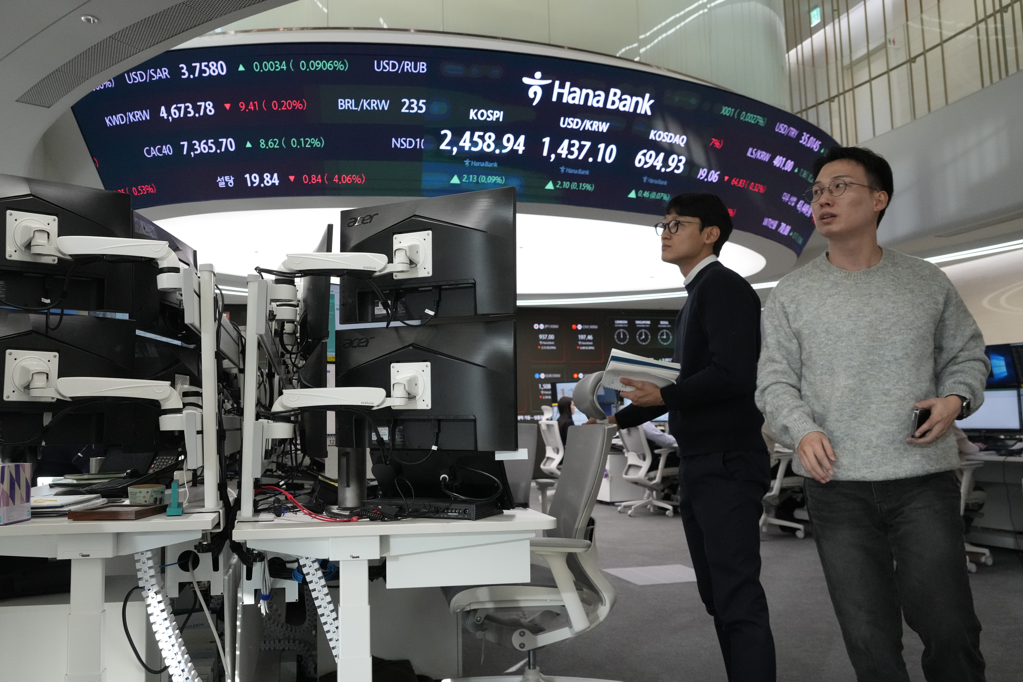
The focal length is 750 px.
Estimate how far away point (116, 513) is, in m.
1.608
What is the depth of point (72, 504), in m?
1.903
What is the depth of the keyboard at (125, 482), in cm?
213.5
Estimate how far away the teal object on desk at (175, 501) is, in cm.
169.1
